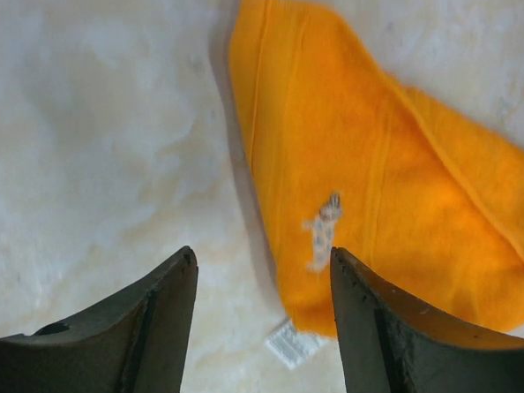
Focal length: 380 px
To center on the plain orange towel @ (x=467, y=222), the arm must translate right.
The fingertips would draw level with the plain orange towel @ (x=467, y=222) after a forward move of 70 millimetres.
